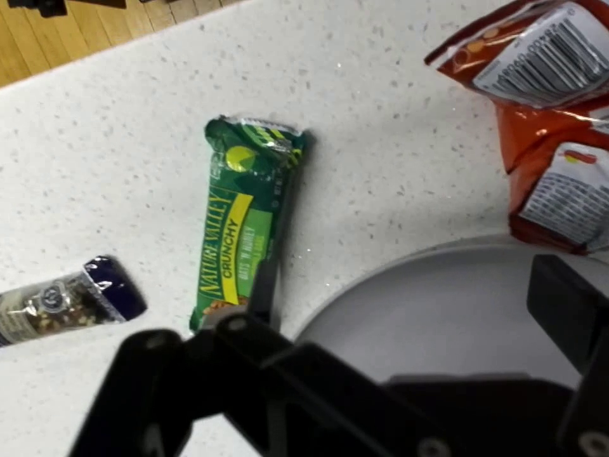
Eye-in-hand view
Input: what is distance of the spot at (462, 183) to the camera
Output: About 23.9 centimetres from the camera.
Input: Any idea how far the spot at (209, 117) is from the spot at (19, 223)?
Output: They're about 14.3 centimetres apart.
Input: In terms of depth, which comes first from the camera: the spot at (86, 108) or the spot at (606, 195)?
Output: The closer one is the spot at (606, 195).
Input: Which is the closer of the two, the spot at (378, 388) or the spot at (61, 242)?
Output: The nearer one is the spot at (378, 388).
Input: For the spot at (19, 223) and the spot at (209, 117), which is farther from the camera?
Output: It's the spot at (19, 223).
